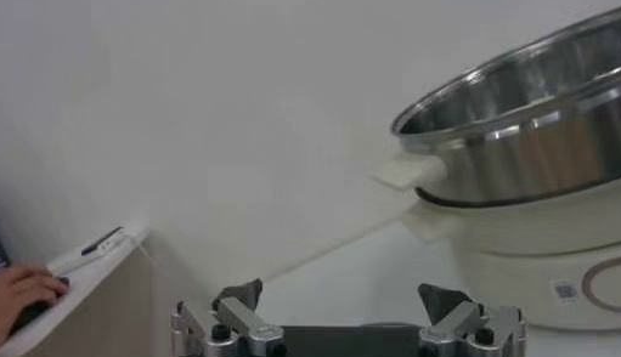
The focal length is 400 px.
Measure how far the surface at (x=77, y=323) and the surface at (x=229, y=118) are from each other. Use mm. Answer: 497
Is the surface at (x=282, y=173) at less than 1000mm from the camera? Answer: yep
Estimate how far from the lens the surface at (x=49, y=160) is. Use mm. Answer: 735
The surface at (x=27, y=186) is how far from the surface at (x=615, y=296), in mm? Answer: 887
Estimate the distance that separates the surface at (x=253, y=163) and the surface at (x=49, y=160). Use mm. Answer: 368
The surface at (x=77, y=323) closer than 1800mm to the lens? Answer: yep
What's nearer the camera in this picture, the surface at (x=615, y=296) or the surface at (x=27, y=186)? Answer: surface at (x=615, y=296)
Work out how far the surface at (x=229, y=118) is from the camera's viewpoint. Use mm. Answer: 709
